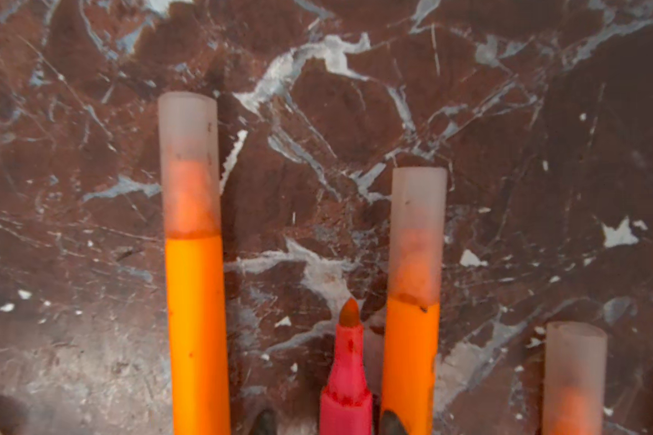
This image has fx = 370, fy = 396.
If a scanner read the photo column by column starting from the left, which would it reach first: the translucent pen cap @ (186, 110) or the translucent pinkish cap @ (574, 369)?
the translucent pen cap

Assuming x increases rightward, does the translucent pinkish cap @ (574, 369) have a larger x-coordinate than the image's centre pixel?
yes

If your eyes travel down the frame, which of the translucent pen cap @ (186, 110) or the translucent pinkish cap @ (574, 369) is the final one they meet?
the translucent pinkish cap

